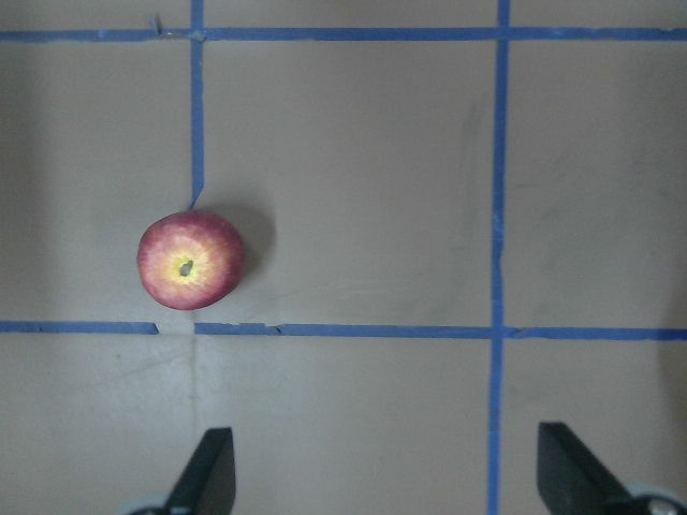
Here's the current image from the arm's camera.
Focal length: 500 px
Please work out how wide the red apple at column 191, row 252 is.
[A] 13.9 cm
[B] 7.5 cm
[B]
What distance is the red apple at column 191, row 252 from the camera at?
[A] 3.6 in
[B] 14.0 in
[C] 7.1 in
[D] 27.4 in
[B]
